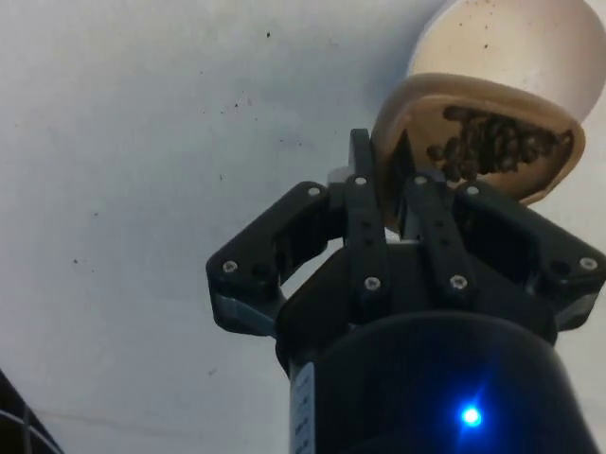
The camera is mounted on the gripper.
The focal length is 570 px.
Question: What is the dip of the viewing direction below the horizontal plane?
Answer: ~52 degrees.

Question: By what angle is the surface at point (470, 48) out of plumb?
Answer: ~85 degrees.

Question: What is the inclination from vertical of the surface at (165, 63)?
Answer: ~90 degrees.

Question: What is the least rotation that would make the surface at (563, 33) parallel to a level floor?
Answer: ~27 degrees.

